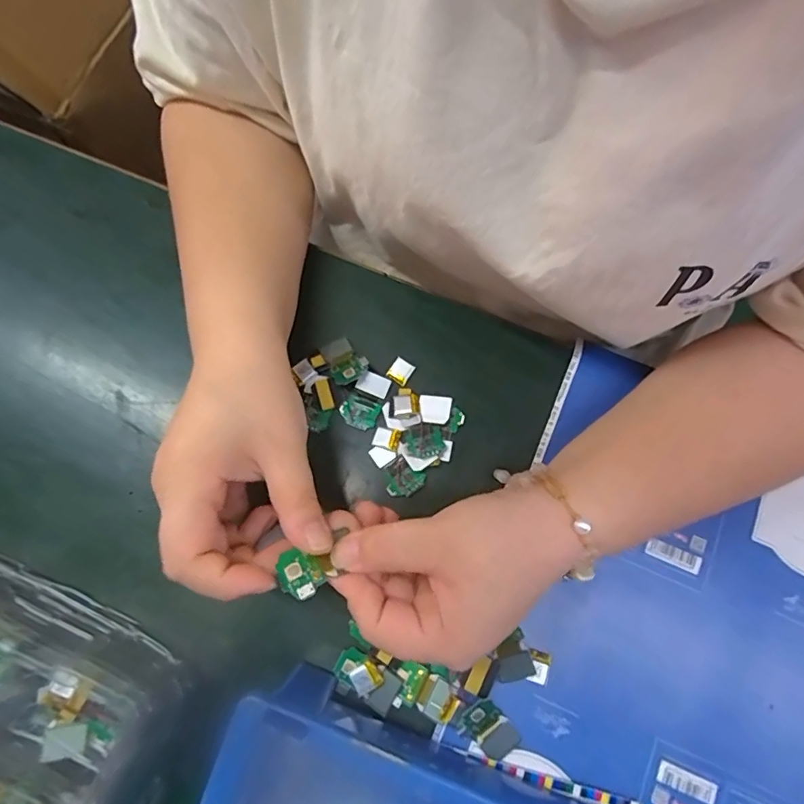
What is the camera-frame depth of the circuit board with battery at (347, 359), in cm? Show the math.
Edges: (323, 346), (357, 380)
Physical size across the line of sight ≈ 3.3 cm
Size in the image = √((357 − 323)² + (380 − 346)²) = 48 px
Focal length ≈ 500 px
Distance from the camera = focal length × physical size ÷ size in the image = 500 × 3.3 ÷ 48 = 34.4 cm
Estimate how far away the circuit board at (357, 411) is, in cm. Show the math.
Edges: (339, 406), (377, 423)
Physical size across the line of sight ≈ 2.8 cm
Size in the image = √((377 − 339)² + (423 − 406)²) = 42 px
Distance from the camera = focal length × physical size ÷ size in the image = 500 × 2.8 ÷ 42 = 33.3 cm
